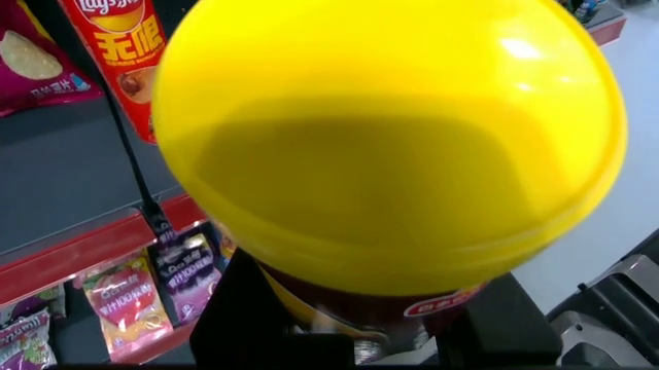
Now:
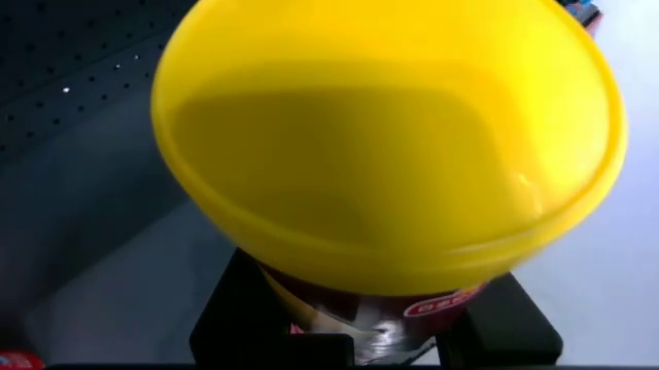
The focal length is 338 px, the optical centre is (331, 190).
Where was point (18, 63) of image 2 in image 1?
out of view
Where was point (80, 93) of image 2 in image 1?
out of view
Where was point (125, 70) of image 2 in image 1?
out of view
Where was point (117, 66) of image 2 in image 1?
out of view
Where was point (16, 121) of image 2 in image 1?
out of view
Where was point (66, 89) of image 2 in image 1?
out of view
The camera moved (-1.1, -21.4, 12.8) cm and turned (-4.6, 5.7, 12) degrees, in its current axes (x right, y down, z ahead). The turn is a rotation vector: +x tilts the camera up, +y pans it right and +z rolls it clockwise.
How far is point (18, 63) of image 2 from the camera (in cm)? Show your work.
Match in image 1: out of view, so can't triangulate
Depth ≈ 28.6 cm
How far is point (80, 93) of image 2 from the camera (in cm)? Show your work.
Match in image 1: out of view, so can't triangulate
Depth ≈ 33.3 cm
